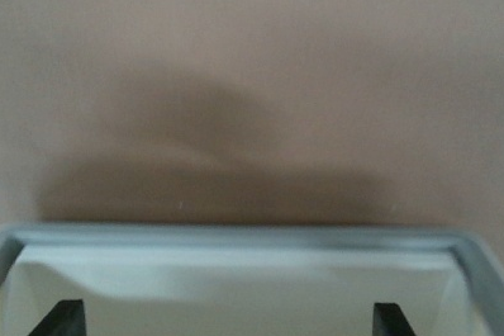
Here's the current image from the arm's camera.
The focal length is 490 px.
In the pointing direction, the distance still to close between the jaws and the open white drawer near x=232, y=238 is 118 mm.
